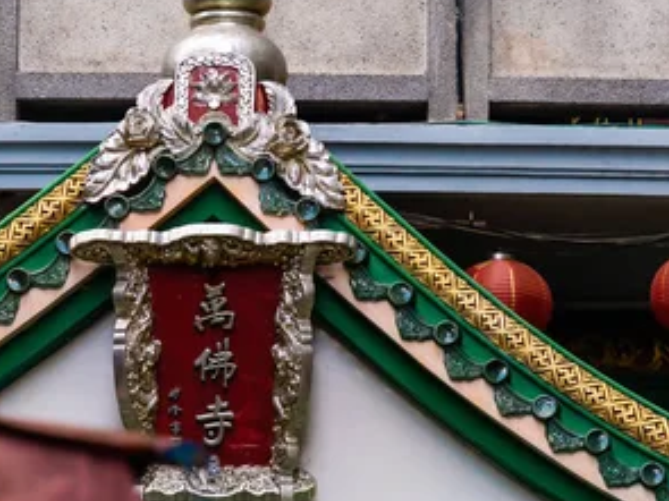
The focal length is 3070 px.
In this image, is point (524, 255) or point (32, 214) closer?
point (32, 214)

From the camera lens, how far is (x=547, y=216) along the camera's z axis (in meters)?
14.9

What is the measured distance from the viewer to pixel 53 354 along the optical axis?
1181 centimetres

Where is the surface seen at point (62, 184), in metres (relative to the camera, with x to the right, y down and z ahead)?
(-1.04, -0.25, 11.72)

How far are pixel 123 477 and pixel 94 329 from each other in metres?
5.95

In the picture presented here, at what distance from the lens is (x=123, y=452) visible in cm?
585

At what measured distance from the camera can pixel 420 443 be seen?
11701 mm

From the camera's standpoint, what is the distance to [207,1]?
482 inches

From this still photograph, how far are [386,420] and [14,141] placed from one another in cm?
342

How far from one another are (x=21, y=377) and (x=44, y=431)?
601cm

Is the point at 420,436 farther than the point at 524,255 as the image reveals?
No

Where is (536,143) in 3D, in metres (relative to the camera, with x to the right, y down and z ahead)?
(0.95, -0.50, 14.48)

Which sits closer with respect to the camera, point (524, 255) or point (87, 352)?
point (87, 352)

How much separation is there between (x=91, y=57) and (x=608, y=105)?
2540 mm

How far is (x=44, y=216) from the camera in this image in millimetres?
11728

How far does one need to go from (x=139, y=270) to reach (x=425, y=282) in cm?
109

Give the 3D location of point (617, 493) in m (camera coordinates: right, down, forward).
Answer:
(1.06, 0.91, 11.46)

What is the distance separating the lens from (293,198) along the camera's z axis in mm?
11571

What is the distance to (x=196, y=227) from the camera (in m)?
11.6

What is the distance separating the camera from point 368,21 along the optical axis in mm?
15057

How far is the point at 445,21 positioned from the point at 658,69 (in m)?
1.08
